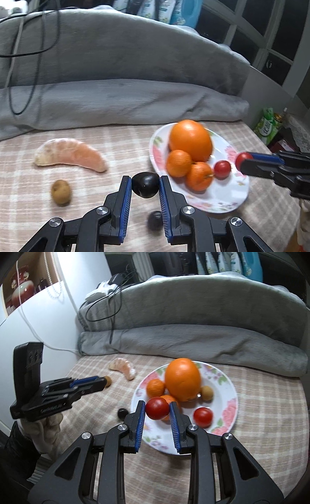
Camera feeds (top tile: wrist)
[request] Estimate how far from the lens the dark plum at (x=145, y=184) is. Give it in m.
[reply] 0.113 m
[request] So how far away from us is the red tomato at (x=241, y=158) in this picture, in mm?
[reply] 158 mm
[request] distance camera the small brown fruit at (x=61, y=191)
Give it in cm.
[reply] 13.8 cm
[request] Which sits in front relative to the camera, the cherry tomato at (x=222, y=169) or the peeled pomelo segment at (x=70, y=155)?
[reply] the peeled pomelo segment
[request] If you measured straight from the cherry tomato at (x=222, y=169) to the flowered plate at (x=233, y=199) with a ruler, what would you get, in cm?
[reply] 5.6 cm
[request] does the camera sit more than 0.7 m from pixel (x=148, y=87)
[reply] no
